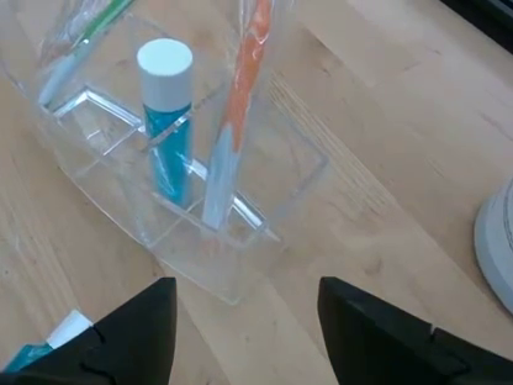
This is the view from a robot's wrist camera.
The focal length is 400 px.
**How far in the gripper's pointing direction does the white cap at pixel column 164, row 56 lie beyond the fingertips? In mm, please. Number only.**
75

**Tell me how to nudge the arm so it's aiming right at the white cap at pixel column 164, row 56. In mm, please. Number only. Use signs: + is right and up.**
[-28, 62]

